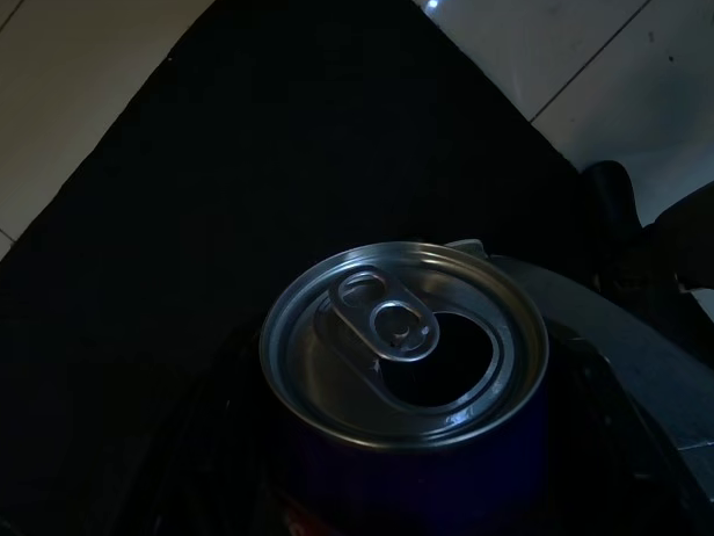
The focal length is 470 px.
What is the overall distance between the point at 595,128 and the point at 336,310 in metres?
0.613

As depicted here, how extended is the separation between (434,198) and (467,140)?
82 millimetres

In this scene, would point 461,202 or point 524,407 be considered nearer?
point 524,407

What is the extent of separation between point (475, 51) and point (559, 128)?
14.2cm

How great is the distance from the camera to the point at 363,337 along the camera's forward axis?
0.260 feet

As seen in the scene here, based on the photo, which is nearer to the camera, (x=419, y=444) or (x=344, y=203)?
(x=419, y=444)

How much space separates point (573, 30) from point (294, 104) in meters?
0.352

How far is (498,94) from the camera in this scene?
0.562 metres

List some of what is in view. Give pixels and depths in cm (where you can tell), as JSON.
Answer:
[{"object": "black mat", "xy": [225, 166]}, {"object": "dark blue drink can", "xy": [403, 388], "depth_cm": 7.9}]

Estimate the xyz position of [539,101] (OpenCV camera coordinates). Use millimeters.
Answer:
(229, -208, 573)

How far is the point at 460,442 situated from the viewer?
67 mm

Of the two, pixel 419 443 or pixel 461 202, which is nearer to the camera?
pixel 419 443

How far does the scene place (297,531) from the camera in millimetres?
82

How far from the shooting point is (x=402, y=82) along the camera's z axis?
558mm

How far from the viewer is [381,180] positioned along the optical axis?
571 millimetres

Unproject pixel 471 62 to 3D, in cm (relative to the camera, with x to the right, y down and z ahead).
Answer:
(13.9, -25.0, 55.8)

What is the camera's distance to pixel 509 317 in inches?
3.32

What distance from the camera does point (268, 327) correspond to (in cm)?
8.5
